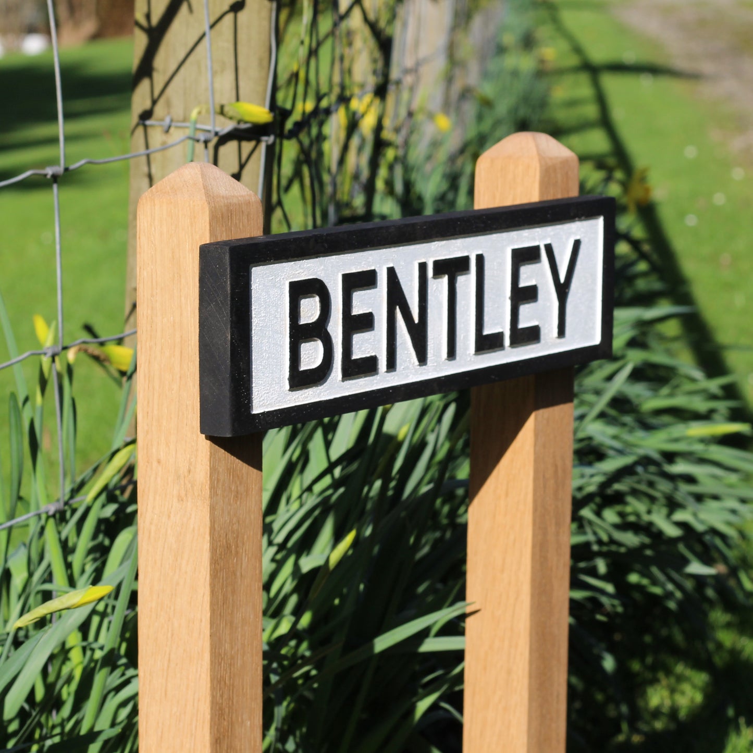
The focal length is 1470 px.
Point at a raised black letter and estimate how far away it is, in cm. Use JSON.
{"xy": [308, 333], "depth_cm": 98.8}
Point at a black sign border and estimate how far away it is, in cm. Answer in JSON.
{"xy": [358, 238], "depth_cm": 100.9}
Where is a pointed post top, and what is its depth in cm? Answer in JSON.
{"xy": [199, 184], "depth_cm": 95.2}
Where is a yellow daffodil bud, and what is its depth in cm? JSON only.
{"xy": [63, 604], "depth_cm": 107.9}
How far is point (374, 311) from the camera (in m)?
1.03
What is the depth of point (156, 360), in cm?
96.7
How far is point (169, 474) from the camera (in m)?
0.97
